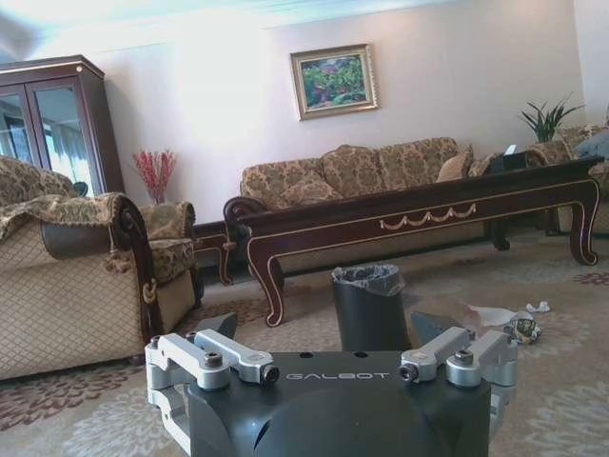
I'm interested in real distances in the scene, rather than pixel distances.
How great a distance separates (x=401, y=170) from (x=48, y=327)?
290.9cm

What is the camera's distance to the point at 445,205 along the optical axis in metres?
1.712

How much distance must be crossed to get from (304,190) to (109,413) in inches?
93.94

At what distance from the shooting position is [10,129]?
316.4 centimetres

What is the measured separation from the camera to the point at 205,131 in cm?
364.2

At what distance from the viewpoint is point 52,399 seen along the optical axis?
1.269m

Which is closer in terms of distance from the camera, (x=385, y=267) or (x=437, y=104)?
(x=385, y=267)

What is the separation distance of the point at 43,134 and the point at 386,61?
321.3cm

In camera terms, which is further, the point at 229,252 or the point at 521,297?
the point at 229,252

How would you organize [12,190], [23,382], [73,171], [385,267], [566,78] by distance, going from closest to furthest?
[385,267] < [23,382] < [12,190] < [73,171] < [566,78]

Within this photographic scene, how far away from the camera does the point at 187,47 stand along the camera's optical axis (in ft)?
11.741

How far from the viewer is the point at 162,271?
1.650 m

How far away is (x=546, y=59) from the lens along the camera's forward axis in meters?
3.848

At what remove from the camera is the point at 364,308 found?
1120 mm

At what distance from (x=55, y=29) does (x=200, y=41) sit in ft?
4.291

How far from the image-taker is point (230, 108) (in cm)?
364.6

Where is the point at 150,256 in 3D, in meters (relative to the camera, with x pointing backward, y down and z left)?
(-1.573, 0.093, 0.654)

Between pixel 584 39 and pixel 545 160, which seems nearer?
pixel 545 160

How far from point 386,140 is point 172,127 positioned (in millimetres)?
2109

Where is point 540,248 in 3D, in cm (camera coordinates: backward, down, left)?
(-235.4, 8.6, -147.7)

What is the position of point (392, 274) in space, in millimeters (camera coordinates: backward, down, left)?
(-1130, 121, -258)

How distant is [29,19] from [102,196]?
314.2cm

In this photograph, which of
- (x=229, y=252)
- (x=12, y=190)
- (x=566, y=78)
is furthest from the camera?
(x=566, y=78)
